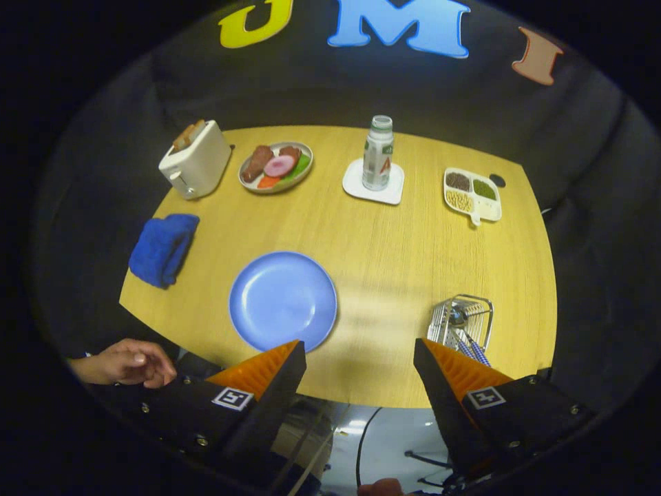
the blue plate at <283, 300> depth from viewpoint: 39.3 cm
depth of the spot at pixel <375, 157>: 38.6 cm
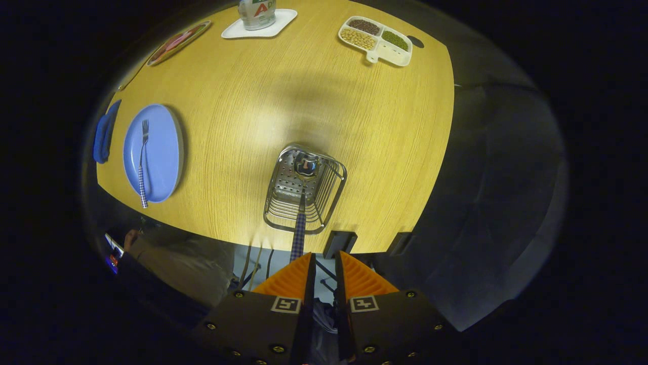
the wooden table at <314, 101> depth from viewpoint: 22.4 cm
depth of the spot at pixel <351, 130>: 25.4 cm
